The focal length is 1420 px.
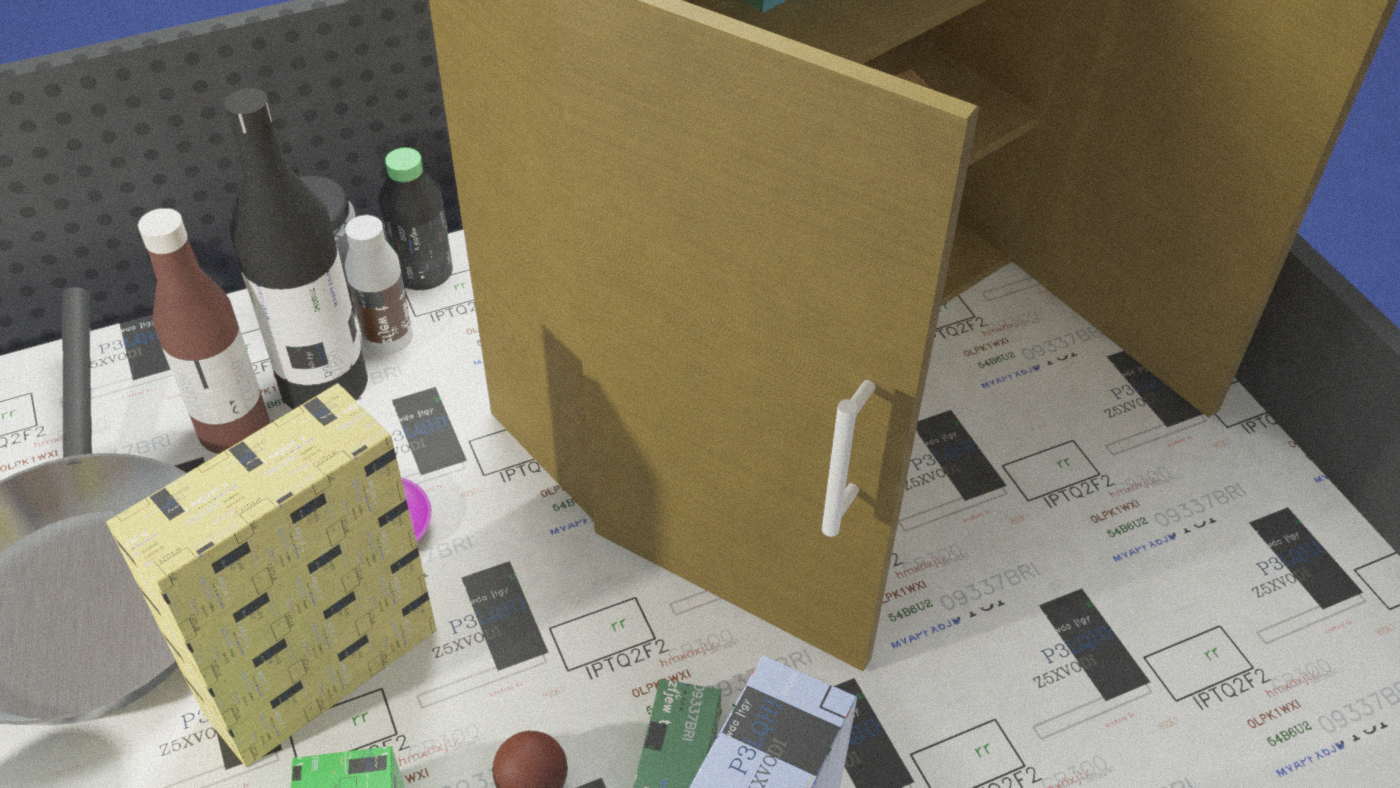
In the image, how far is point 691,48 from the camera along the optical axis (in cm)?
74.1

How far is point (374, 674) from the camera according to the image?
1.050m

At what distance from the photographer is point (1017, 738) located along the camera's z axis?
102.4 centimetres

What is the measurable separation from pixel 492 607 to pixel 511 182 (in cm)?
33.7

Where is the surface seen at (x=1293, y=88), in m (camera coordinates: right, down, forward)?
(0.419, -0.216, 1.005)

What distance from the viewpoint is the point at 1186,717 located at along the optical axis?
103.7 centimetres

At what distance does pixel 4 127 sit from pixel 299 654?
561 mm

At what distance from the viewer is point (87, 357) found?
3.883 ft

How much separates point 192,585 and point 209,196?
58.7cm

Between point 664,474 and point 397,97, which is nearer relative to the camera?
point 664,474

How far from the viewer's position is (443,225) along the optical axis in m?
1.290

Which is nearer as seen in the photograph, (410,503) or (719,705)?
(719,705)

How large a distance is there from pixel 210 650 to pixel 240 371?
0.305 meters

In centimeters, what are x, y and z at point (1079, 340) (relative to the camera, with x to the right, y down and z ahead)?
(34.4, -4.8, 128.9)

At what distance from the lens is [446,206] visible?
145.7 centimetres

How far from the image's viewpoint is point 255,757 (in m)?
1.002

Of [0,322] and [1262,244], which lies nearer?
[1262,244]
